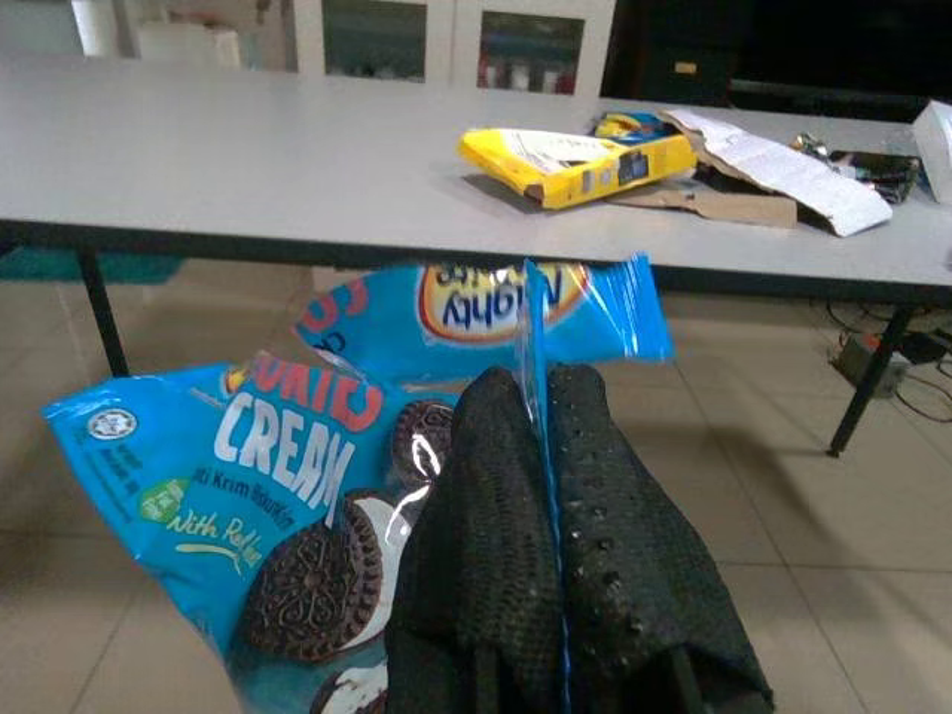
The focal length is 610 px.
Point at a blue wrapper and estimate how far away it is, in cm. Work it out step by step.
Location: (206, 464)
Edges: (199, 630), (261, 352)
Size in pixels = sqrt((261 - 199)^2 + (630 - 352)^2) = 285 px
True size: about 6.4 cm
Depth = focal length * true size / size in pixels = 610 * 6.4 / 285 = 13.7 cm
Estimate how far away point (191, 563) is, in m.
0.130
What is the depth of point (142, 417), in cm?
14.4
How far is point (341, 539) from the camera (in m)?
0.121
